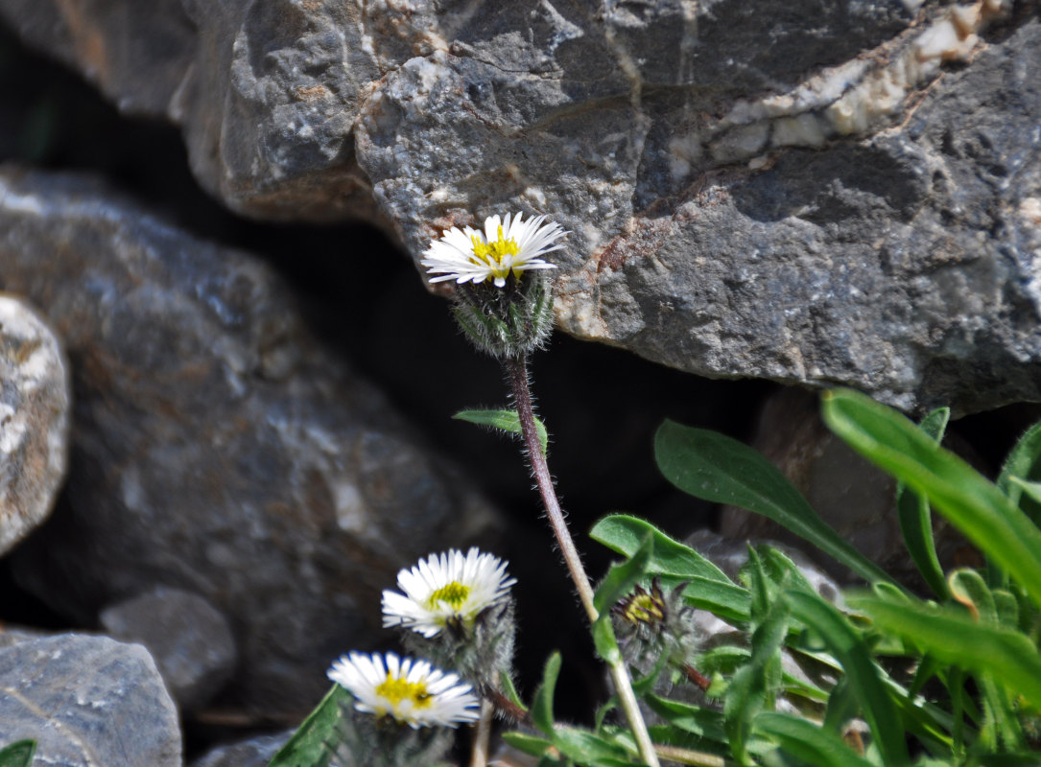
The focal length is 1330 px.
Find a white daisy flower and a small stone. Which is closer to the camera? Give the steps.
White daisy flower: at (405, 690), depth ≈ 17.6 cm
Small stone: at (178, 641), depth ≈ 24.7 cm
Comparison: 17.6 < 24.7
Closer to the camera: white daisy flower
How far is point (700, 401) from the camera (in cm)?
25.6
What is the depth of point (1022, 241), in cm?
19.6
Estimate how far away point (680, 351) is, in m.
0.211
